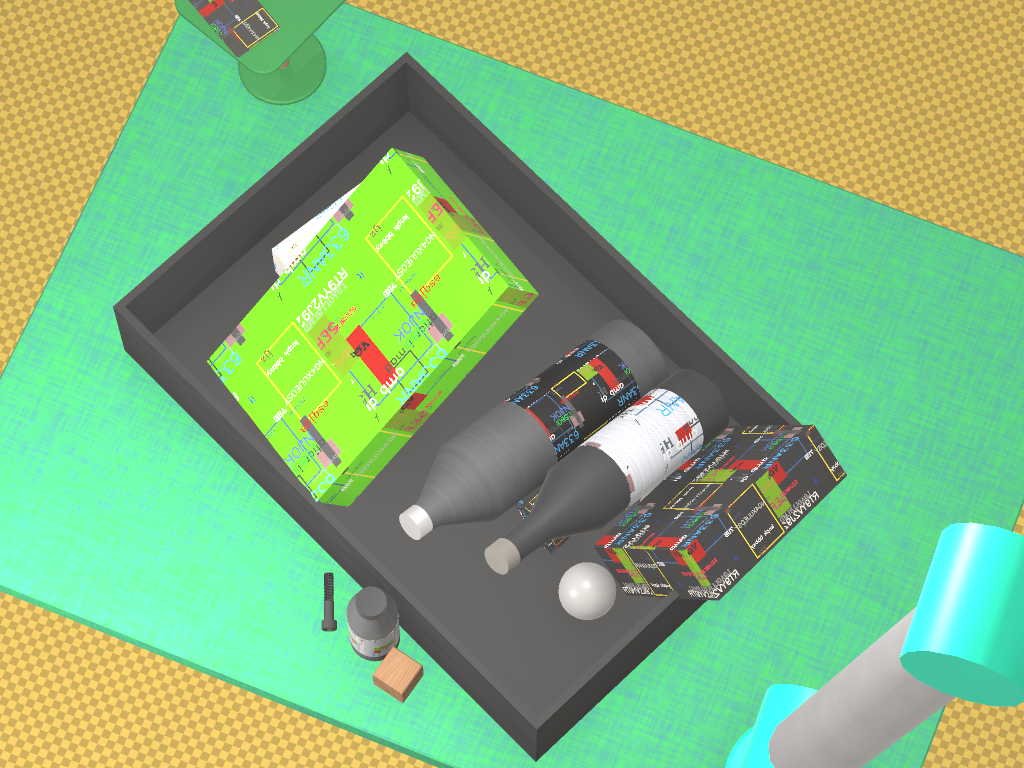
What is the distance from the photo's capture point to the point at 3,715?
4.306 meters

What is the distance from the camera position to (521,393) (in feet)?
11.816

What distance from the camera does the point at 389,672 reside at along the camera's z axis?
3.614 meters

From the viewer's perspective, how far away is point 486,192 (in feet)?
12.563

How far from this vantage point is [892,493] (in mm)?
3717

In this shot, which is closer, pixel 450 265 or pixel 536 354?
pixel 450 265

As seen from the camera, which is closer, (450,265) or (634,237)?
(450,265)

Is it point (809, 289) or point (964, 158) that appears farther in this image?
point (964, 158)

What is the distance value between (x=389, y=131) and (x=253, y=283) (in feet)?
0.718

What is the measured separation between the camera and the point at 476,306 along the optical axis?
138.46 inches

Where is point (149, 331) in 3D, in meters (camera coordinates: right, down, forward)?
(-0.357, -0.052, 3.649)

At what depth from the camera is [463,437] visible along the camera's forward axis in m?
3.563

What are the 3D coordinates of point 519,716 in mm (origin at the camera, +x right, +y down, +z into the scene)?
(7, 316, 3527)

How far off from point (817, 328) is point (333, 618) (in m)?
0.579

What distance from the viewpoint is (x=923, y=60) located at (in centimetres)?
460.4

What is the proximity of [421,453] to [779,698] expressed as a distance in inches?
18.73

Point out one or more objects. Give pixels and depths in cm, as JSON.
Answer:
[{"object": "ball", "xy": [587, 591], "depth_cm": 362.0}, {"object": "bottle", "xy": [373, 623], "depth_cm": 356.5}]

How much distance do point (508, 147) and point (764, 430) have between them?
44.7 cm
